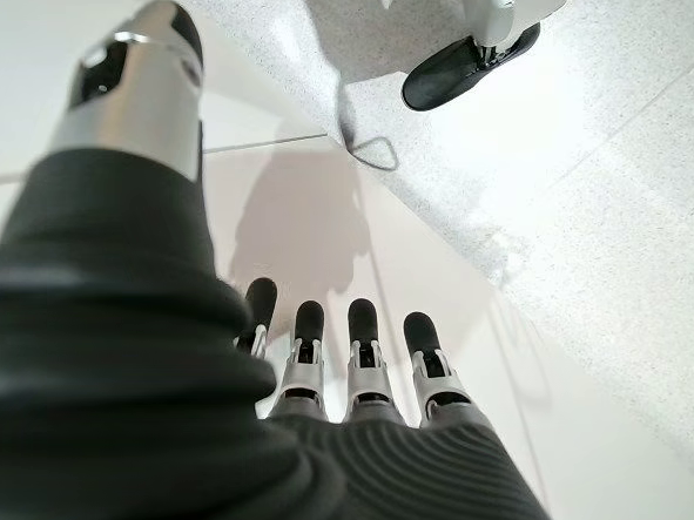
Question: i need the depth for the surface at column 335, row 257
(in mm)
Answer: 257 millimeters

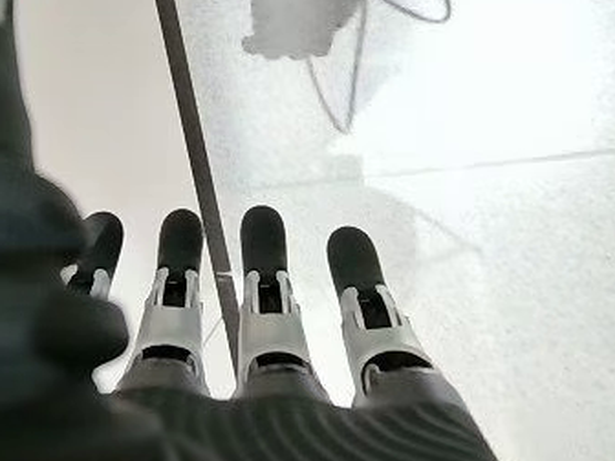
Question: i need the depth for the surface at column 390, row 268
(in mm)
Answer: 618 millimeters

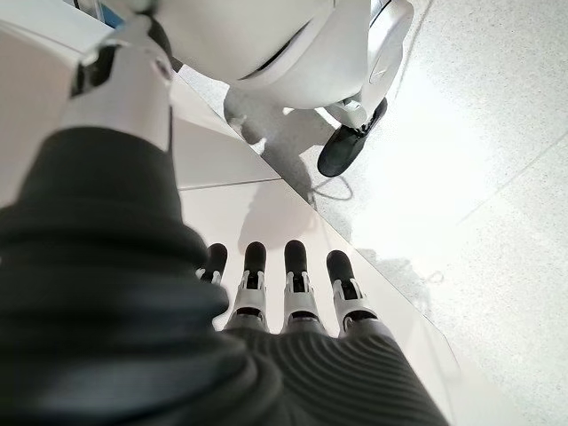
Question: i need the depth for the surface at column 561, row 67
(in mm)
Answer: 482 millimeters

